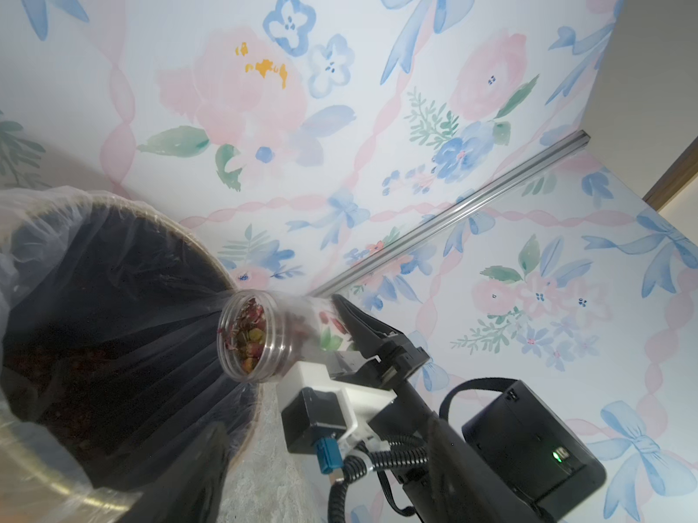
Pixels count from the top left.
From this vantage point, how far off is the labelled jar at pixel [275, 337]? 20.0 centimeters.
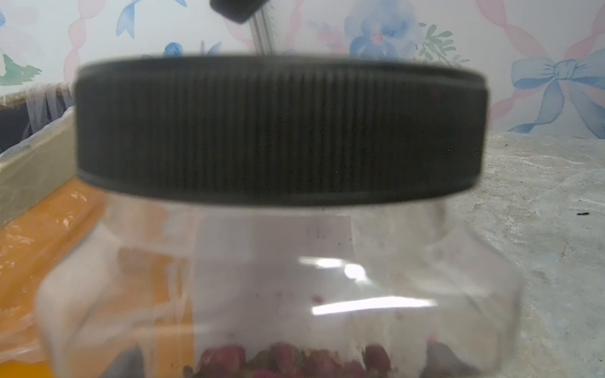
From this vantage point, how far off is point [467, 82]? 6.4 centimeters.
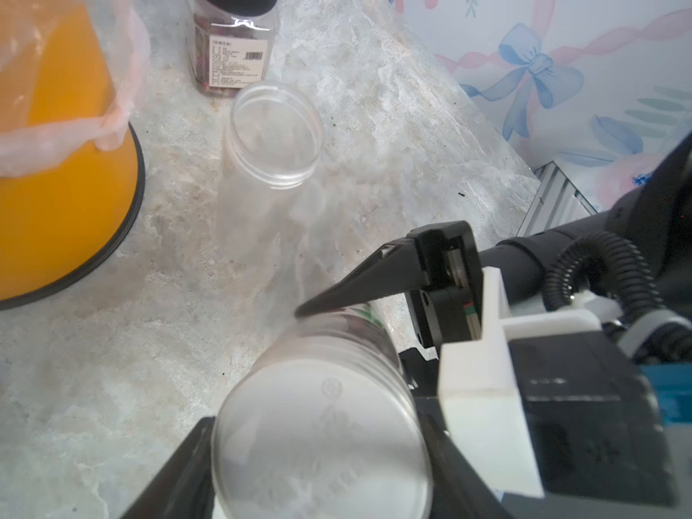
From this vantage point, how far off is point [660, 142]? 50.7 centimeters.
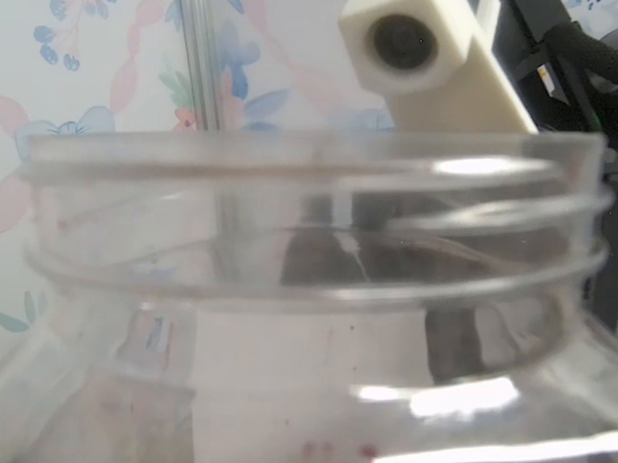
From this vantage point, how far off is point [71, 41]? 69.5 centimeters.
